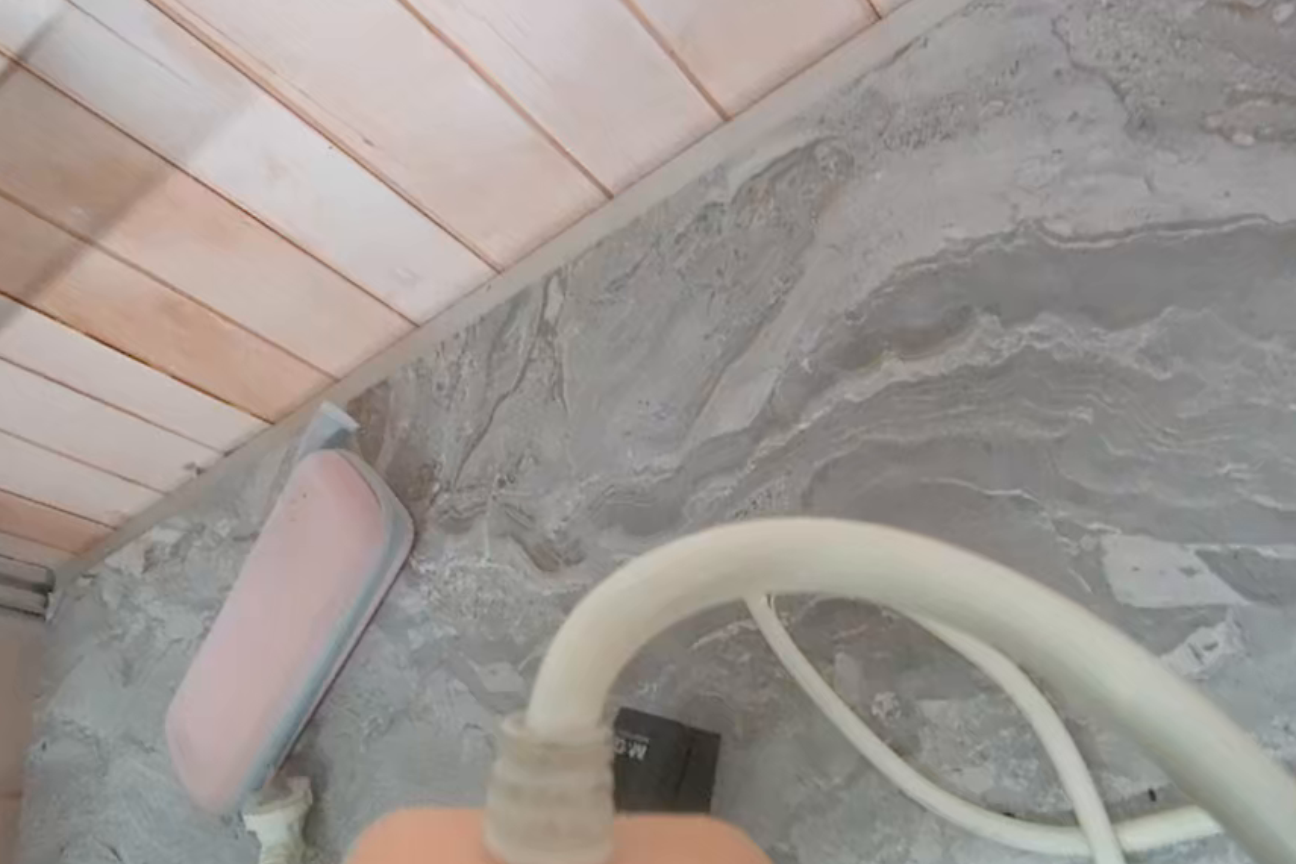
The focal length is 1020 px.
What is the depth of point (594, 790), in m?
0.089
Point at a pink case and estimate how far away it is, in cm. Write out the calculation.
Pixel: (334, 540)
Edges: (196, 800), (372, 470)
Span in the image = sqrt((372 - 196)^2 + (800 - 470)^2) = 374 px
True span ≈ 17.5 cm
Distance = focal length * true span / span in the image = 1020 * 17.5 / 374 = 47.7 cm
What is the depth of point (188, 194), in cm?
49.7
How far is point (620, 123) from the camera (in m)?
0.483
